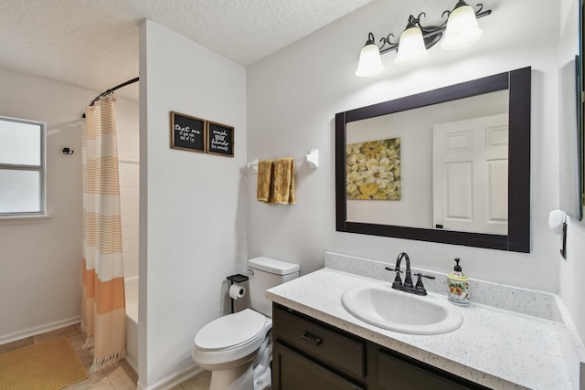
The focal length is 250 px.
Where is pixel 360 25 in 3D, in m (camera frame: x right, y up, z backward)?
(0.42, 1.06, -1.58)

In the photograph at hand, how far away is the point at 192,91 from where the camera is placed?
1904 millimetres

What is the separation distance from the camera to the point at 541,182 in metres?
1.05

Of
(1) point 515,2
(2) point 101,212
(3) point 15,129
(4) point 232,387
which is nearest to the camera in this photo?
(1) point 515,2

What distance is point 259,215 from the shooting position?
7.22ft

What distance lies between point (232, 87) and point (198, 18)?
60cm

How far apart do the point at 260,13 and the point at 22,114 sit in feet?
7.98

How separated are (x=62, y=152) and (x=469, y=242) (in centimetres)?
347

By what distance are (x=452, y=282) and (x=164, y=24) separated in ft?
7.43

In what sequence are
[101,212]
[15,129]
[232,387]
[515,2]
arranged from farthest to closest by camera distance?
1. [15,129]
2. [101,212]
3. [232,387]
4. [515,2]

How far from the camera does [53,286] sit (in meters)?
2.51

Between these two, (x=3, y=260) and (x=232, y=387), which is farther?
(x=3, y=260)

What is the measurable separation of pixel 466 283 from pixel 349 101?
1185 mm

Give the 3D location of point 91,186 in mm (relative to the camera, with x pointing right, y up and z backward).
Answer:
(-1713, 70, -2176)

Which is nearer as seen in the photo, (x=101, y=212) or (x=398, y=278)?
(x=398, y=278)

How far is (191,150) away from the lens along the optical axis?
6.23ft

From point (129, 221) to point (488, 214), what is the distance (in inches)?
127

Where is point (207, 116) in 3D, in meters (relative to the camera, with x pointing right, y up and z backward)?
(-0.67, 0.62, -2.01)

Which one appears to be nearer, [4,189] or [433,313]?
[433,313]

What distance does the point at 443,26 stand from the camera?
124 centimetres

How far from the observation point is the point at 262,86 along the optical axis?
7.11 feet

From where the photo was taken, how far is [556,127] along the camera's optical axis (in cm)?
102

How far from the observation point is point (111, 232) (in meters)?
1.97
